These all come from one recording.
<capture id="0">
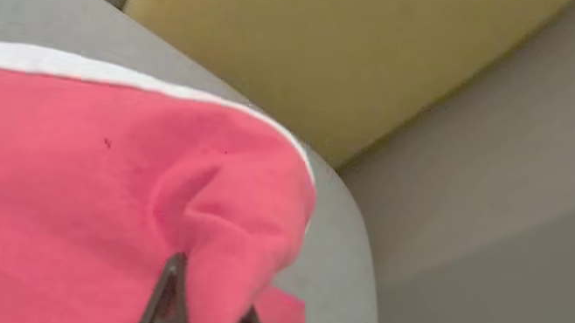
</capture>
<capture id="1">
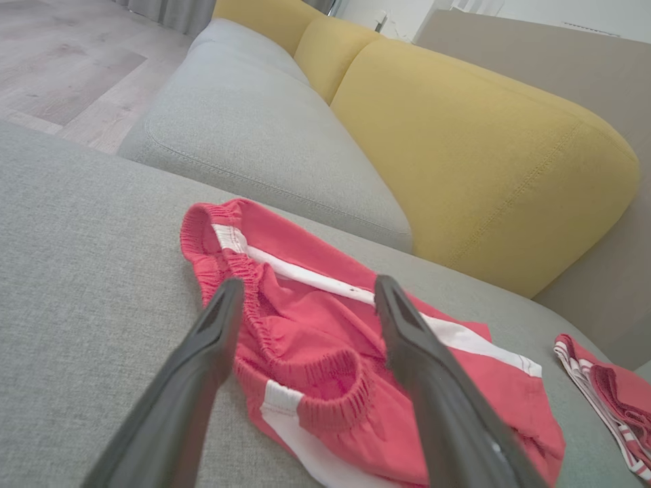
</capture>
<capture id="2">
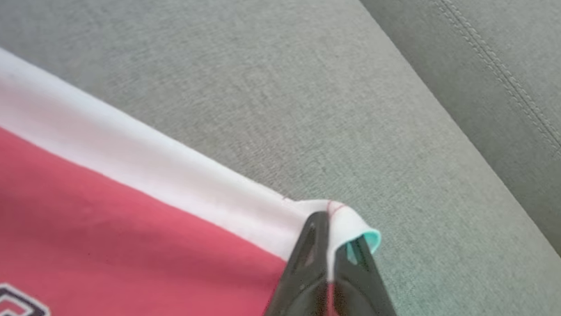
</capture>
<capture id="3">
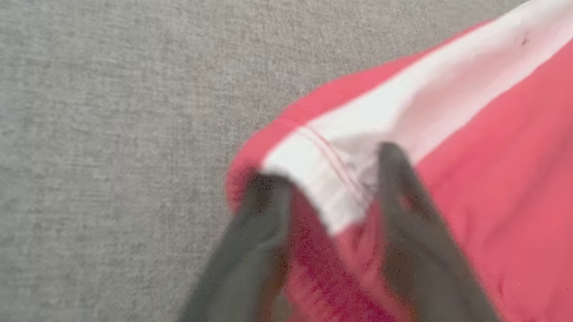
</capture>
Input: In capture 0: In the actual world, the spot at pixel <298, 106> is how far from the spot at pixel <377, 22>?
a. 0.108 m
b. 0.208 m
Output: a
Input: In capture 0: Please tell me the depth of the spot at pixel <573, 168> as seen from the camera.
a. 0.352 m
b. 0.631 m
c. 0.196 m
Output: a
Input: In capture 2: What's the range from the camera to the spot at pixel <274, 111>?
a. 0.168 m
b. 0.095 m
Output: a
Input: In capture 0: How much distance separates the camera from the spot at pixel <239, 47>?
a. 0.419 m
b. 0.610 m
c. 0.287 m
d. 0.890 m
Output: a
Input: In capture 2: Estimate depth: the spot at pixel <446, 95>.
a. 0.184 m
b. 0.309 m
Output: b
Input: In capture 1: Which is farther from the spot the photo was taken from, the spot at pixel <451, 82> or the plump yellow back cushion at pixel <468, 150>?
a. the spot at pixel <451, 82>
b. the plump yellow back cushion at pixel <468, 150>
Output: a
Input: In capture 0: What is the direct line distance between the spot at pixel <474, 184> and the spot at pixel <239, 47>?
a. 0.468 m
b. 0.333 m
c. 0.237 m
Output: c
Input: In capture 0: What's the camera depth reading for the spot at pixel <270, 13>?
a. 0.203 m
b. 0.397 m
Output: b
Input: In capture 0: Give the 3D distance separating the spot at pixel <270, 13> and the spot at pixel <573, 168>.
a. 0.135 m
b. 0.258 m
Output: b
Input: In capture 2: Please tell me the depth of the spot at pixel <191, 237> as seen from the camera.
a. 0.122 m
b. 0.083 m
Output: a
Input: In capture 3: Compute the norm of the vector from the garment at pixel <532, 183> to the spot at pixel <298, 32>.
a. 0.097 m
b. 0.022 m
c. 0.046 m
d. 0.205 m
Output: a
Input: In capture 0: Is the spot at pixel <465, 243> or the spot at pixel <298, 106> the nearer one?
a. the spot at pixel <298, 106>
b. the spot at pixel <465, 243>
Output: b
